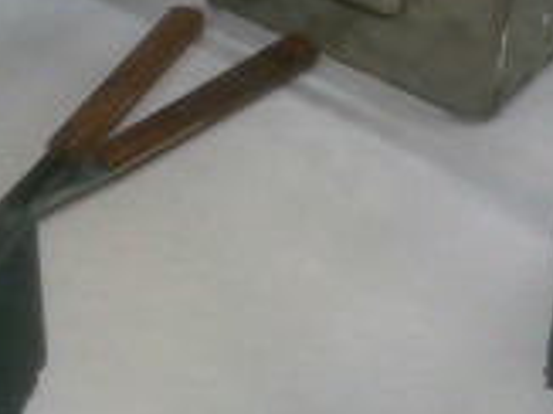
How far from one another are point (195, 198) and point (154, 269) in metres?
0.032

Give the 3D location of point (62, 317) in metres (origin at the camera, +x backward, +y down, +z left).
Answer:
(-0.226, 0.034, 0.067)

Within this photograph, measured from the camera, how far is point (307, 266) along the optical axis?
0.231 meters

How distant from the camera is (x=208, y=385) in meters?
0.206

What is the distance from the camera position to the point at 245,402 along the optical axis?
0.201 metres

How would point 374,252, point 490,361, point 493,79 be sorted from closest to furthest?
point 490,361 → point 374,252 → point 493,79

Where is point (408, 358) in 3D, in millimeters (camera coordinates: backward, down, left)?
(-207, 42, -36)

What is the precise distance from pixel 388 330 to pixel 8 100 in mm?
190

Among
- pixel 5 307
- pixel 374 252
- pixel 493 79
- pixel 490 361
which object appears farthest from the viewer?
pixel 493 79

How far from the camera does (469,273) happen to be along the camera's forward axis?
22.4 centimetres

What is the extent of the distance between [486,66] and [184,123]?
107 millimetres

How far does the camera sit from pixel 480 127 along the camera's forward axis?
0.267 m

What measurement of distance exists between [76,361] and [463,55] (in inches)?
6.21

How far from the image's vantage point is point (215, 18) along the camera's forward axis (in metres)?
0.332

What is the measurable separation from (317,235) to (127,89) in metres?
0.103

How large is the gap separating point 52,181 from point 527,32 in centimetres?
17.2

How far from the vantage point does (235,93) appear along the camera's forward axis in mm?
281

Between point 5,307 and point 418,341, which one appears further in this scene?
point 418,341

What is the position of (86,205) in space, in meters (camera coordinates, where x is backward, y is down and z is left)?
(-0.258, -0.001, 0.068)

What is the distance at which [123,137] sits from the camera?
266mm

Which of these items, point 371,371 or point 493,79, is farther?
point 493,79

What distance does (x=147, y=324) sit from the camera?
222 millimetres

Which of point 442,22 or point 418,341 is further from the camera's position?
point 442,22
